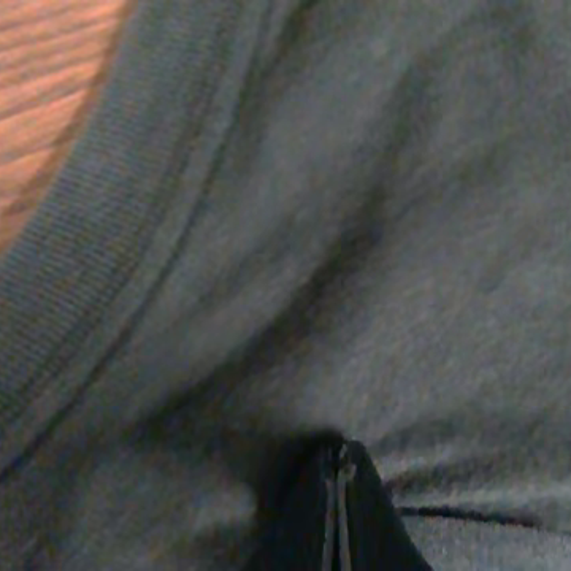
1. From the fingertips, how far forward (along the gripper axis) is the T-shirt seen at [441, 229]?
34 mm
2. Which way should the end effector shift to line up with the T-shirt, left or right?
right
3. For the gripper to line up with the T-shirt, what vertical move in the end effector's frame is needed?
up: 35 mm
